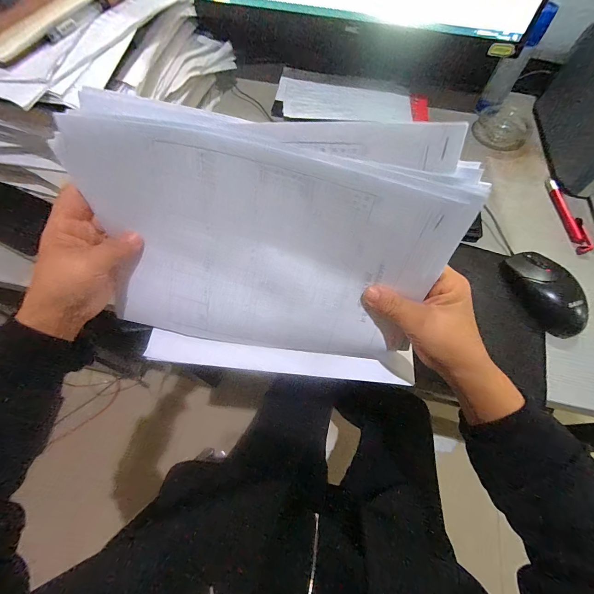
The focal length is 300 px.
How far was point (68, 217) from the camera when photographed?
0.258m

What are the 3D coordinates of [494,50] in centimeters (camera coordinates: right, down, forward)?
(29.2, -36.4, 44.4)

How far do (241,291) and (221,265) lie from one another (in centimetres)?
3.2

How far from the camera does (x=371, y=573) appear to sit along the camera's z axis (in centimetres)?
34.5

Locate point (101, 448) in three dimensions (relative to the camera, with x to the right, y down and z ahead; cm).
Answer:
(-62.6, 48.5, 96.0)

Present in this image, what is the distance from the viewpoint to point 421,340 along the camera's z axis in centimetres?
24.5

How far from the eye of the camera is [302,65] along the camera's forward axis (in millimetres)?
568

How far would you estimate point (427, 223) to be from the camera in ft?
0.686

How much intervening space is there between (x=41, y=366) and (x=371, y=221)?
339mm

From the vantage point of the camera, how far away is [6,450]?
279 millimetres

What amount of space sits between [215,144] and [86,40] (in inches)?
10.54

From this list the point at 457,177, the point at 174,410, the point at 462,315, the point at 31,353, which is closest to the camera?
the point at 457,177

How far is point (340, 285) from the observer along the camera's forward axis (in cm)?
27.5

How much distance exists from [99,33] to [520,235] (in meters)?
0.593

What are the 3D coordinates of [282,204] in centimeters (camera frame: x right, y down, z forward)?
(-1.1, -7.3, 23.8)

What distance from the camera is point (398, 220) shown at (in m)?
0.217

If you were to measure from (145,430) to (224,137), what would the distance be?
1.080m

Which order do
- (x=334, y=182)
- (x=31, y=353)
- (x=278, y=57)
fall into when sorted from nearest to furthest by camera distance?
1. (x=334, y=182)
2. (x=31, y=353)
3. (x=278, y=57)

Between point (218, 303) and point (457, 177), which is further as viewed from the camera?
point (218, 303)

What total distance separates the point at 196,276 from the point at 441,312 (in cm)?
23.0

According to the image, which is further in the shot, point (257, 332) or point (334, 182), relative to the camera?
point (257, 332)

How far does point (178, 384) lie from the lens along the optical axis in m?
1.077

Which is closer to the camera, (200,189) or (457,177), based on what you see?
(457,177)
